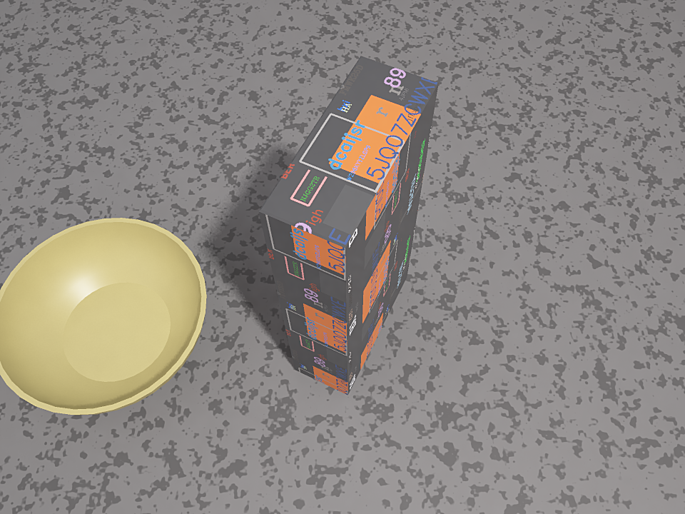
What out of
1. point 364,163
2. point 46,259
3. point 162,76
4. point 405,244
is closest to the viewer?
point 364,163

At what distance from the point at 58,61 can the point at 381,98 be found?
0.371m

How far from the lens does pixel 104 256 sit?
1.386ft

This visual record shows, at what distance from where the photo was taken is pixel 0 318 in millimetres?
382

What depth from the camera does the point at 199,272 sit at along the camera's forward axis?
15.41 inches

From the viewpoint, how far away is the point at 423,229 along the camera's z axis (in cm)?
44.7

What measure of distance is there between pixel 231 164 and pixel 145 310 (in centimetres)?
12.6

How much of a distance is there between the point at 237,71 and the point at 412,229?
9.34 inches

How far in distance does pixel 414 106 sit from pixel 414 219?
0.102m

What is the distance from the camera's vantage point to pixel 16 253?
442mm

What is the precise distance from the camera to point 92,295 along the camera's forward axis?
42.1 cm

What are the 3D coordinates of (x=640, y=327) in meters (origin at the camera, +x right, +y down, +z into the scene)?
(0.188, 0.044, 0.410)

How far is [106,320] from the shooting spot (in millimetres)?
413

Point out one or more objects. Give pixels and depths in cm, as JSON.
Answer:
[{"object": "bowl", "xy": [100, 316], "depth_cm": 41.4}]

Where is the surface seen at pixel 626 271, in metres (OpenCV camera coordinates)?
(0.187, 0.010, 0.430)

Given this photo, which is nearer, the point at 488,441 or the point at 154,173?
the point at 488,441

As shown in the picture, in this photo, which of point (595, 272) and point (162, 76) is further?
point (162, 76)

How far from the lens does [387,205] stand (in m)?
0.275
